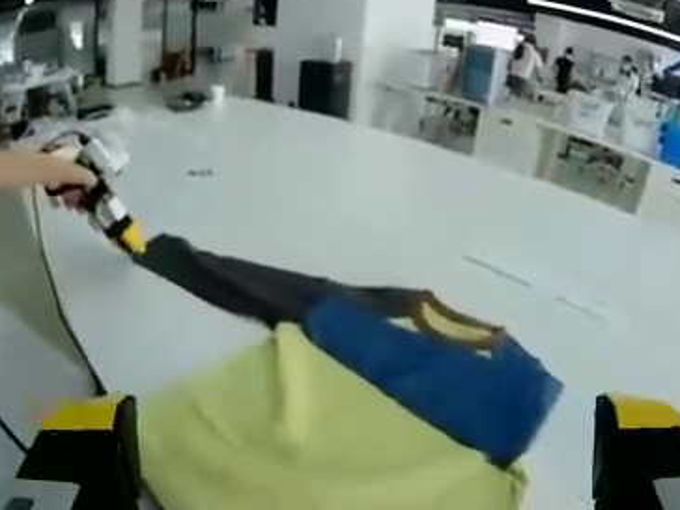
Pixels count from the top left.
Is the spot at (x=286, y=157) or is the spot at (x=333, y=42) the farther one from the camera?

The spot at (x=333, y=42)

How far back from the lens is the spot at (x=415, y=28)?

~3.02 m

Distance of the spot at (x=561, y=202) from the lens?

~0.93 m

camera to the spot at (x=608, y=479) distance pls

~0.07 m

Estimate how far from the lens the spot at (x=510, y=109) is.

~2.24 m

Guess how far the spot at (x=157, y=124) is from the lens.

~1.35 m

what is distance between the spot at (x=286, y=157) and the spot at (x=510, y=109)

~1.84 m

